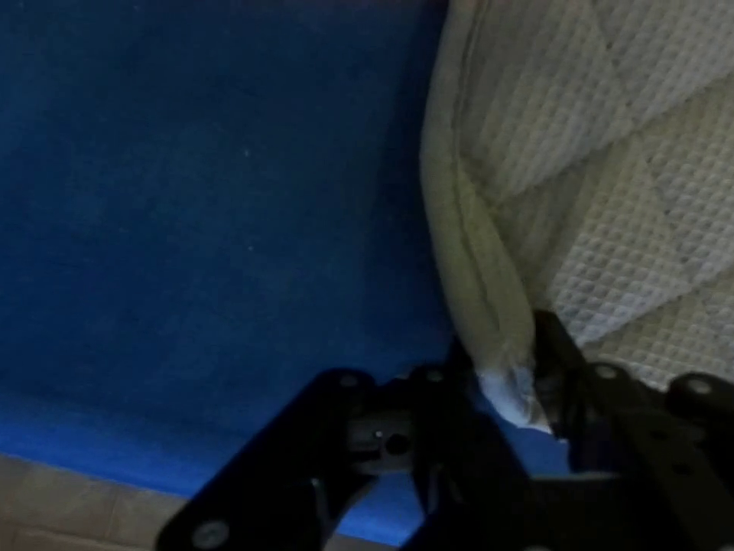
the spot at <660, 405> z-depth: 11.9 cm.
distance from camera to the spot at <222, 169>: 14.9 cm.
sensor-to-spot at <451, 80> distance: 14.5 cm.
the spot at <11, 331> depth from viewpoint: 14.7 cm.
